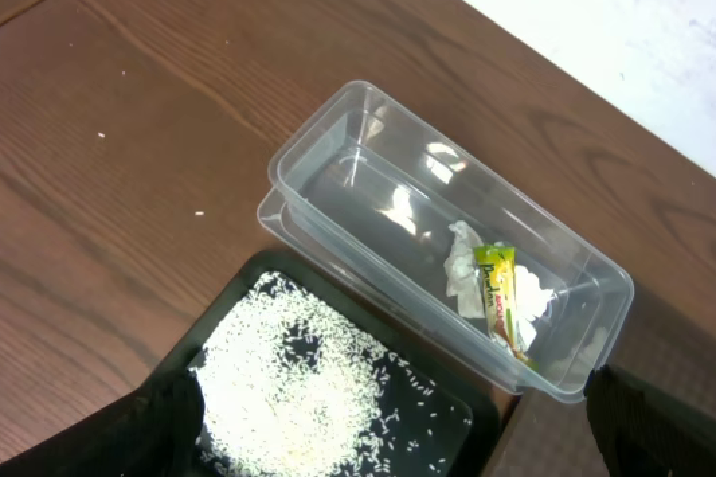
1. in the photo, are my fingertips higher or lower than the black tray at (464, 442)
In the photo, the fingertips appear higher than the black tray at (464, 442).
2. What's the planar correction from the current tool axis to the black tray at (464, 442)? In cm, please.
It's 6.9 cm right and 28.3 cm down.
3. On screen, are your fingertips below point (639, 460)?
No.
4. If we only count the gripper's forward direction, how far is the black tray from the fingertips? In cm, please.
Still 21.1 cm.
